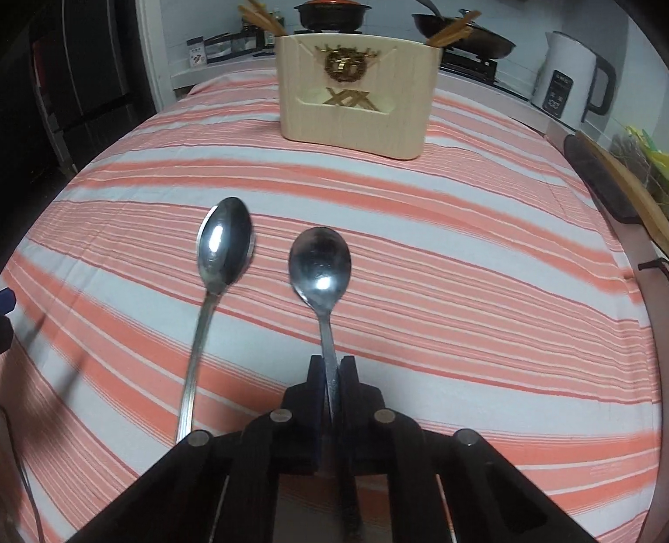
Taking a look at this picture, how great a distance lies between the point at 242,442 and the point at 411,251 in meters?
0.148

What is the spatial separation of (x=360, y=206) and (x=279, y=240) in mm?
66

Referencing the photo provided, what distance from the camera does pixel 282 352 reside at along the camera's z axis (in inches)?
5.07

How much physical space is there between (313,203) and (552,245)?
21.4cm

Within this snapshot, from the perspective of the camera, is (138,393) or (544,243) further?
(544,243)

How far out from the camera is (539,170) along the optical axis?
0.903 feet

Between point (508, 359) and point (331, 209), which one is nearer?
point (508, 359)

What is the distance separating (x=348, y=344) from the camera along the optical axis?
133 millimetres

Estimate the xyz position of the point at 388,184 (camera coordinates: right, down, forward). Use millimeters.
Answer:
(46, -75, 219)

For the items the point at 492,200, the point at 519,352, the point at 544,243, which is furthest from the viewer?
the point at 492,200

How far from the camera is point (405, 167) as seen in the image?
0.242 m

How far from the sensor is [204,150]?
0.867 feet

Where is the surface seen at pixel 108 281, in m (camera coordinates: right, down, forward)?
(-0.174, 0.003, 0.153)

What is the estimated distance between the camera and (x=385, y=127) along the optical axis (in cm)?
22.7

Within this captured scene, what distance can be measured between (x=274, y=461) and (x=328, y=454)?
0.051m

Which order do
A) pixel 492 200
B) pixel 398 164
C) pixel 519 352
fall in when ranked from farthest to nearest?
pixel 398 164
pixel 492 200
pixel 519 352

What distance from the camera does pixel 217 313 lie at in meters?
0.140

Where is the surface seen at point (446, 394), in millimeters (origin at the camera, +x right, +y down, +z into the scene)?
(57, 61, 116)

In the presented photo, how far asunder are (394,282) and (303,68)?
0.704 feet

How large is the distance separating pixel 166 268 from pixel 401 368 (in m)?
0.162

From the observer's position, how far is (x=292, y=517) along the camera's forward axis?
0.079 metres

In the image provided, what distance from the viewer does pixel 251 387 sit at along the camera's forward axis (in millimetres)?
116

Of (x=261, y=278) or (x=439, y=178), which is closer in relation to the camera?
(x=261, y=278)
